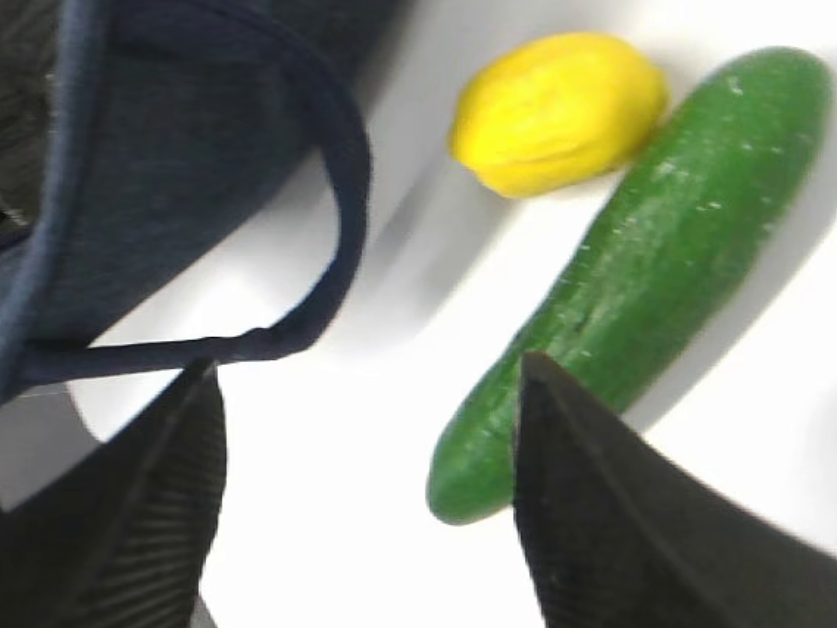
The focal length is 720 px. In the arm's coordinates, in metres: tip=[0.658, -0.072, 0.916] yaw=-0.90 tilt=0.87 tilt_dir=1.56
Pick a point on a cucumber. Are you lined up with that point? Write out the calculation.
Cucumber: at (678, 236)
Going straight down, the gripper lands at: (614, 363)
Error right in the picture ~ 0.019 m
Error up in the picture ~ 0.033 m
Picture right, in the arm's axes = (cos(yaw), sin(yaw)) = (cos(-0.90), sin(-0.90)) = (0.622, -0.783)
Picture up, in the arm's axes = (-sin(yaw), cos(yaw)) = (0.783, 0.622)
Move = error right * picture right + error up * picture up = 0.019 * (0.622, -0.783) + 0.033 * (0.783, 0.622) = (0.038, 0.006) m
New position = tip + move = (0.658, -0.072) + (0.038, 0.006) = (0.696, -0.066) m
Length of the move = sqrt(0.038**2 + 0.006**2) = 0.038 m
Lined up (within 0.02 m)? 0.038 >= 0.02, so no
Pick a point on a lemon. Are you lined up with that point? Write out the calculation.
Lemon: at (558, 113)
Going straight down, the gripper lands at: (614, 363)
Error right in the picture ~ -0.011 m
Error up in the picture ~ 0.071 m
Picture right, in the arm's axes = (cos(yaw), sin(yaw)) = (cos(-0.90), sin(-0.90)) = (0.622, -0.783)
Picture up, in the arm's axes = (-sin(yaw), cos(yaw)) = (0.783, 0.622)
Move = error right * picture right + error up * picture up = -0.011 * (0.622, -0.783) + 0.071 * (0.783, 0.622) = (0.049, 0.053) m
New position = tip + move = (0.658, -0.072) + (0.049, 0.053) = (0.707, -0.019) m
Length of the move = sqrt(0.049**2 + 0.053**2) = 0.072 m
Lined up (within 0.02 m)? 0.072 >= 0.02, so no
